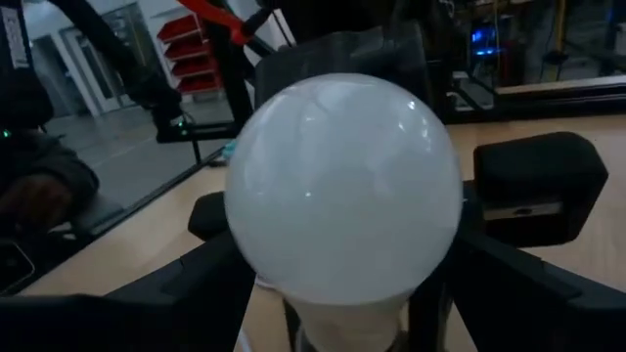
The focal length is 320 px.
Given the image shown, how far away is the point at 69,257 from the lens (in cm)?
37.0

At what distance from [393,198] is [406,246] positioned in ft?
0.035

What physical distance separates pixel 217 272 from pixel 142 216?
41.5 cm

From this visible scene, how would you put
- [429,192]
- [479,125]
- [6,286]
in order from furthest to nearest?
[479,125] > [6,286] > [429,192]

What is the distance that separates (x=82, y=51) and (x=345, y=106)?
17.364ft

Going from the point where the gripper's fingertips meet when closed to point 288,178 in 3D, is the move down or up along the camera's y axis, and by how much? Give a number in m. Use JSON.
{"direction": "up", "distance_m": 0.018}

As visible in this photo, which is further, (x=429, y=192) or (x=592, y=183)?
(x=592, y=183)

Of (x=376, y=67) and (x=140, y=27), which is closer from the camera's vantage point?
(x=376, y=67)

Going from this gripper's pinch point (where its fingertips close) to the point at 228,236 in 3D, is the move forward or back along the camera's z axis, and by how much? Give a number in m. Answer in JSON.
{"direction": "back", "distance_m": 0.019}

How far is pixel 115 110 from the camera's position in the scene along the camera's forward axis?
4.514 meters

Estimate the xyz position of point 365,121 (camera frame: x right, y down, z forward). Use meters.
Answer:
(0.011, -0.012, 0.068)

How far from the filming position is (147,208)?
1.470 feet

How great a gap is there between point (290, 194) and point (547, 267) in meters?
0.060

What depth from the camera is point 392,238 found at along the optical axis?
6.5 centimetres

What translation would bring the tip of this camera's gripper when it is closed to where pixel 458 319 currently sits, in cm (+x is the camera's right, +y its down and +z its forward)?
(7.8, 6.9, 8.7)

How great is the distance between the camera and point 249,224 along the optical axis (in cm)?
6.8

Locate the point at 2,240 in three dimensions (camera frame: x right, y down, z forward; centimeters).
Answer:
(-32.3, 6.4, 32.5)

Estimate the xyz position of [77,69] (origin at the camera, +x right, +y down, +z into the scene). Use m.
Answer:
(-3.119, -1.420, 4.122)

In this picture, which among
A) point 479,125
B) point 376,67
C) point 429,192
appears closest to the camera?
point 429,192

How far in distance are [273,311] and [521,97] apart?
46.5cm

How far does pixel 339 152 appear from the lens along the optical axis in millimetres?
65

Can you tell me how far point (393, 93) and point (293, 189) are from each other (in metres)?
0.032

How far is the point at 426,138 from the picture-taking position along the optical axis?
69mm

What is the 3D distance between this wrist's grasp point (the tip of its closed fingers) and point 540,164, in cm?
8.2

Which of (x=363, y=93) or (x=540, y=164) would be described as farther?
(x=540, y=164)

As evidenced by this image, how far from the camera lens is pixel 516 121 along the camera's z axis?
0.441m

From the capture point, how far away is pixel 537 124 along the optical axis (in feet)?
1.370
